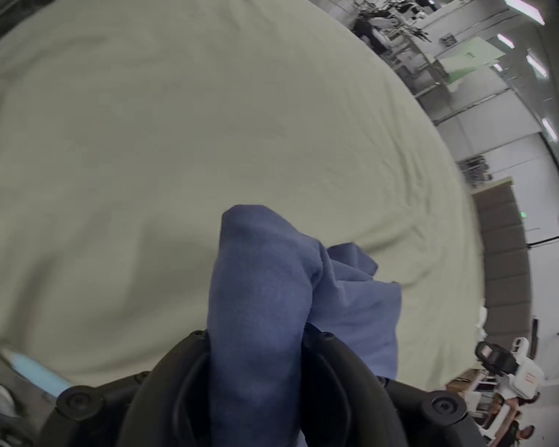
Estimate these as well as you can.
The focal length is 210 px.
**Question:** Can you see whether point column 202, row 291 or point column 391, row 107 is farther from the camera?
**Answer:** Point column 391, row 107.

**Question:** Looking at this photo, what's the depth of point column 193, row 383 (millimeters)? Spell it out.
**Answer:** Fifty-seven millimetres.

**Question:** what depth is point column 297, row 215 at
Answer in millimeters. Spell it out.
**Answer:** One hundred seventy millimetres.

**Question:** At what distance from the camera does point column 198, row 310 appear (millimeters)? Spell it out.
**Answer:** One hundred thirteen millimetres.

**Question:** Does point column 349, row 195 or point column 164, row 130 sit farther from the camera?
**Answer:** Point column 349, row 195.

